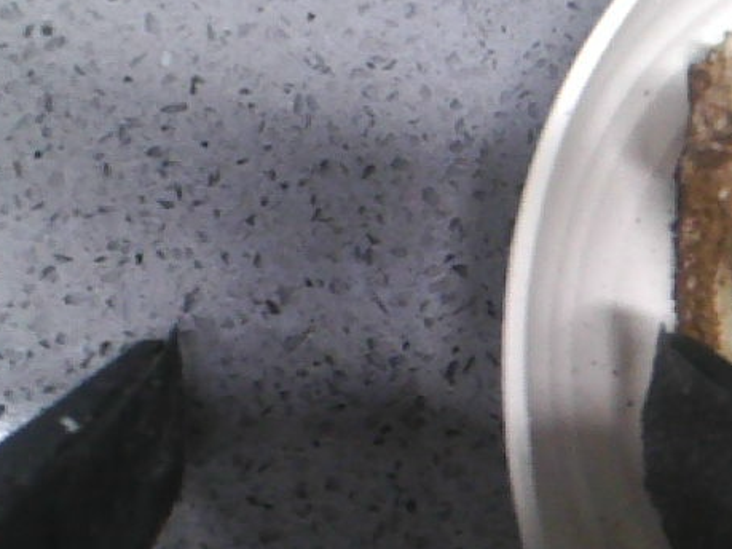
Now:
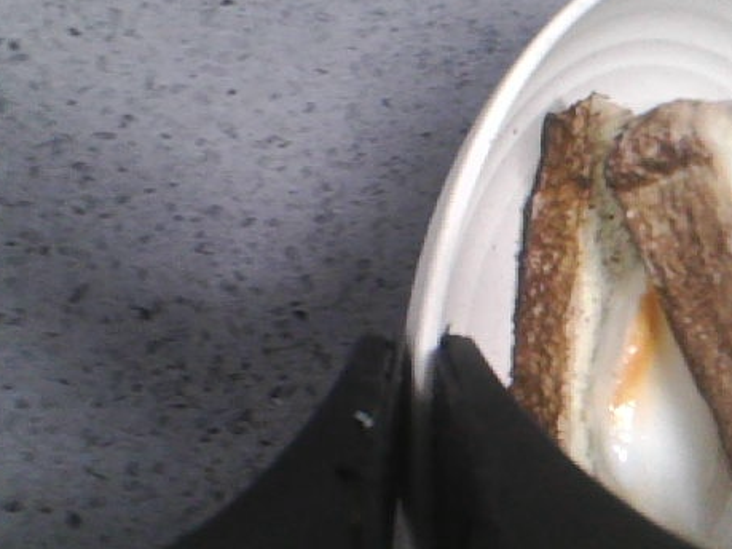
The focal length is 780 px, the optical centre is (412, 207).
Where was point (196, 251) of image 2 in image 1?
[314, 219]
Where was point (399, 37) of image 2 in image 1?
out of view
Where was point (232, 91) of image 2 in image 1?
[310, 16]
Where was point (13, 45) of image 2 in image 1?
[46, 29]
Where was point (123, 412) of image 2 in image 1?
[273, 429]
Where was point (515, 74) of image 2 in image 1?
moved
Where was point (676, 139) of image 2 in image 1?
moved
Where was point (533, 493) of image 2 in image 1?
on the gripper
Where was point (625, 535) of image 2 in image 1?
on the gripper
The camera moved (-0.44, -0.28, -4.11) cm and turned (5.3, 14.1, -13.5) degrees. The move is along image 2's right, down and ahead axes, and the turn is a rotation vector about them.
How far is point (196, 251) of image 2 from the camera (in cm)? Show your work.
Same point in image 1: (314, 219)
Lens distortion: small
Without the rotation = (314, 219) rotated by (-5.3, -14.1, 13.5) degrees = (100, 246)
Shift in x = 100 - 196 = -96 px
Pixels from centre = 100 - 412 = -312 px
Depth = (focal length × move right - pixels from centre × move ahead) / shift = (780 × (-0.44) - (-312) × (-4.11)) / (-96) = (-343.2 - 1282.32) / (-96) = -1625.52 / (-96) = 16.9 cm
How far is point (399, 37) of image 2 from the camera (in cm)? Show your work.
Same point in image 1: out of view, so can't triangulate
Estimated depth ≈ 20.2 cm
